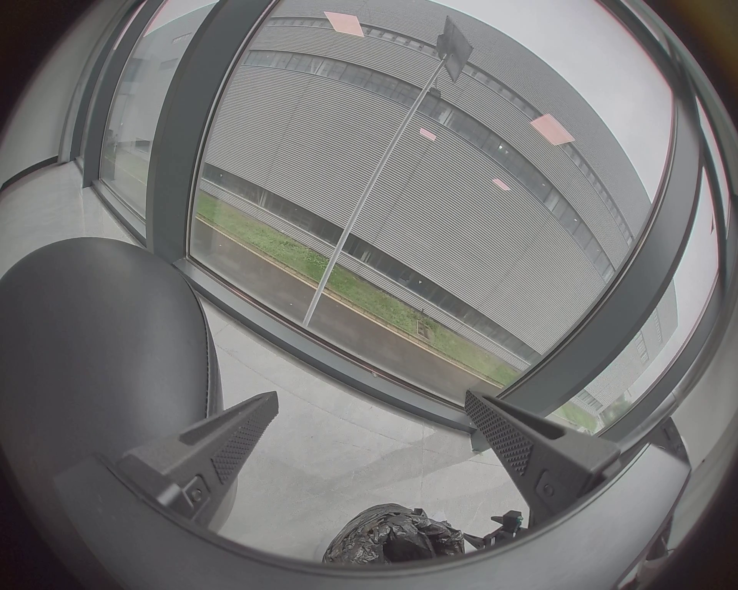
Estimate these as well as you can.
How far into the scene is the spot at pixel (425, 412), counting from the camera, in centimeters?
It's about 66.4cm away.

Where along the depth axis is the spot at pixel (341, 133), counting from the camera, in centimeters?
Somewhere near 39.7cm.

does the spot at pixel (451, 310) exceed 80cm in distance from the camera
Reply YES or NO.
NO

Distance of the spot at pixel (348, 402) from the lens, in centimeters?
60.0cm, roughly.

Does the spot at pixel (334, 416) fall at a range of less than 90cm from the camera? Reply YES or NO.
YES

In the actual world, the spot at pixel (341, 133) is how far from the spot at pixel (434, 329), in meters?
My estimate is 0.603m.

